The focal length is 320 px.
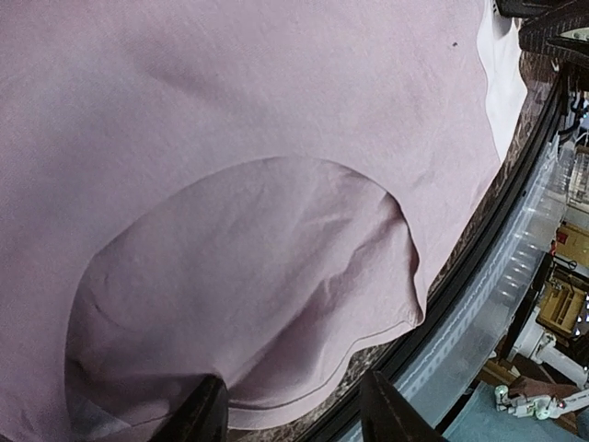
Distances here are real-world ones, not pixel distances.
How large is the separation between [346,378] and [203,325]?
0.10m

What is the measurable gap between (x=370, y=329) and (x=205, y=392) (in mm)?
83

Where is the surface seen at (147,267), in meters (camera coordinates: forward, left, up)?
(0.067, 0.032, -0.010)

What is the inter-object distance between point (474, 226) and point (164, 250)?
186mm

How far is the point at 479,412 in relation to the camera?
0.63m

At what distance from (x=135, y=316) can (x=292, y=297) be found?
4.8 centimetres

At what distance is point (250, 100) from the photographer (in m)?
0.07

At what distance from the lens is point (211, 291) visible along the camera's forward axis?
79 millimetres

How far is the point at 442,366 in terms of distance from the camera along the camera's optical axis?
25.5 centimetres

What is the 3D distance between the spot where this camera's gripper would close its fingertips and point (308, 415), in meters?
0.07

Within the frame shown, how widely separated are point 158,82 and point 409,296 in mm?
143

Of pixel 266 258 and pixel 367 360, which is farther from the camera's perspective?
pixel 367 360

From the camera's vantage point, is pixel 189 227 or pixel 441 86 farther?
pixel 441 86

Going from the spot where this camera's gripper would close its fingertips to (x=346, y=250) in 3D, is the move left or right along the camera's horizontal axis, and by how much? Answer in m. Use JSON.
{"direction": "right", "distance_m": 0.018}

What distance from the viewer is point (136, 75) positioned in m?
0.05

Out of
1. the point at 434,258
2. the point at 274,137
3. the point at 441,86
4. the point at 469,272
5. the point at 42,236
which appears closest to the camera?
the point at 42,236

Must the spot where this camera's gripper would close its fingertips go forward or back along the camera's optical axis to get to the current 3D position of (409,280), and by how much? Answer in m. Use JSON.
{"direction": "forward", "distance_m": 0.048}

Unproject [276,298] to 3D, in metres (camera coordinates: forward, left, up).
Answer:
(0.093, 0.003, -0.023)

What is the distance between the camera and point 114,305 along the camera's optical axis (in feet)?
0.21

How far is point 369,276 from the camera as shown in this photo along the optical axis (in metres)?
0.12

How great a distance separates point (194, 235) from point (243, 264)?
1.7 cm

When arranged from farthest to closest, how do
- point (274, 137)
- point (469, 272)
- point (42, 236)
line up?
point (469, 272) → point (274, 137) → point (42, 236)

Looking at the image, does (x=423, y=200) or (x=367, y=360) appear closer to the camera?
(x=423, y=200)

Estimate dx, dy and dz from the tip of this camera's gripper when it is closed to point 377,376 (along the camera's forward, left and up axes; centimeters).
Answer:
(-0.9, -2.5, 0.9)

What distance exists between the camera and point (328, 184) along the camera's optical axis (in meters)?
0.09

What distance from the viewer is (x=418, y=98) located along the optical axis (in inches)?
3.98

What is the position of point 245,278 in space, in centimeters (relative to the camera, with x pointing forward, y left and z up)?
(8.4, 1.1, -1.5)
